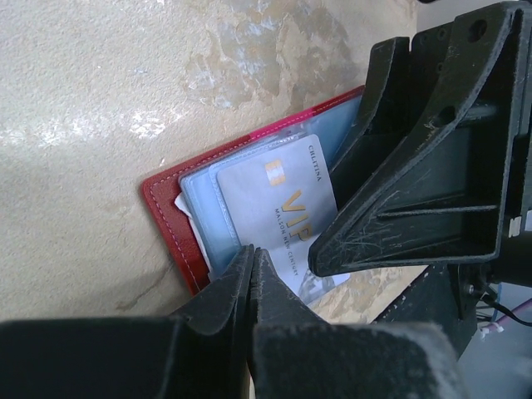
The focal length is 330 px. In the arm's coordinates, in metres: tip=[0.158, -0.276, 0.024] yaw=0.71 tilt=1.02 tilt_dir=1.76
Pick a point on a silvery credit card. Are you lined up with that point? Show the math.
Silvery credit card: pixel (278, 191)
Spot straight below the gripper: (236, 251)
Offset right in the image ~ 0.011 m
Offset up in the image ~ 0.029 m
Image right, in the arm's axes = (cos(yaw), sin(yaw)) = (cos(0.71), sin(0.71)) = (0.758, 0.652)
Image up, in the arm's axes = (-sin(yaw), cos(yaw)) = (-0.652, 0.758)
Move = offset right * image right + offset up * image up = 0.011 * (0.758, 0.652) + 0.029 * (-0.652, 0.758) = (-0.011, 0.029) m
Target = tip + move = (0.158, -0.276) + (-0.011, 0.029) = (0.147, -0.247) m
Distance to move = sqrt((-0.011)**2 + 0.029**2) = 0.031 m
Lined up (within 0.02 m)? 0.031 >= 0.02, so no
